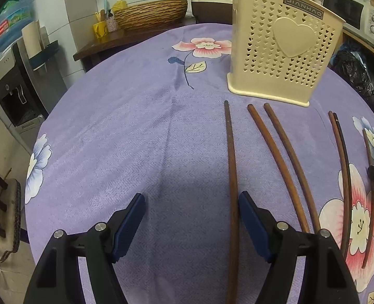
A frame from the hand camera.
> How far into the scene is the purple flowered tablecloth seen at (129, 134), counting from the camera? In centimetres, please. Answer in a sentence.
From the lens, the purple flowered tablecloth seen at (129, 134) is about 16.2 cm away.
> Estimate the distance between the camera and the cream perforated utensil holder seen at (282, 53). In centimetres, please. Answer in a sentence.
The depth at the cream perforated utensil holder seen at (282, 53) is 13.5 cm.
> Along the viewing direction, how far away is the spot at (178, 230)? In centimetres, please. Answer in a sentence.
By my estimate, the spot at (178, 230) is 10.8 cm from the camera.
